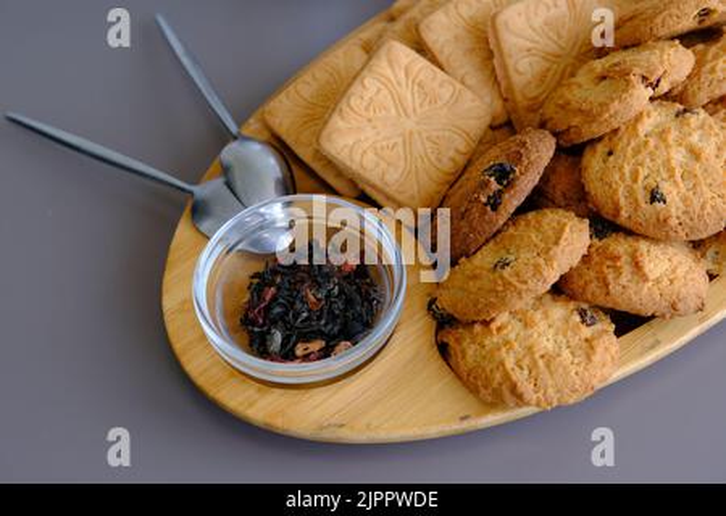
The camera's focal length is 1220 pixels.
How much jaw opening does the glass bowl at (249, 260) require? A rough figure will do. 8cm
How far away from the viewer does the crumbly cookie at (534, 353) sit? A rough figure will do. 43cm
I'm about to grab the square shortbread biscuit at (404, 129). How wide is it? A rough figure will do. 6cm
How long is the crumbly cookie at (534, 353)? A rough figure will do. 6cm
